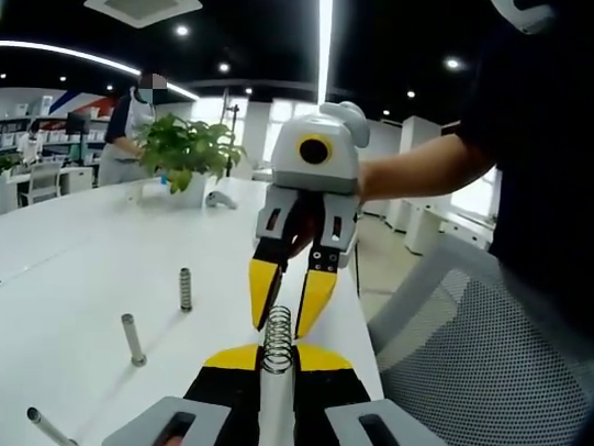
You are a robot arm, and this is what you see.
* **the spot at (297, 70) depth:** 375.7 centimeters
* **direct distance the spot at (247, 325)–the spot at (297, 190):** 16.8 centimeters
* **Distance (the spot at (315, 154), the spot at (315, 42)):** 377.6 centimeters
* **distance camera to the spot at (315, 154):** 18.1 centimeters
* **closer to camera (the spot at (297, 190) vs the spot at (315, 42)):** the spot at (297, 190)
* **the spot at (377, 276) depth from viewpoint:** 244.8 centimeters
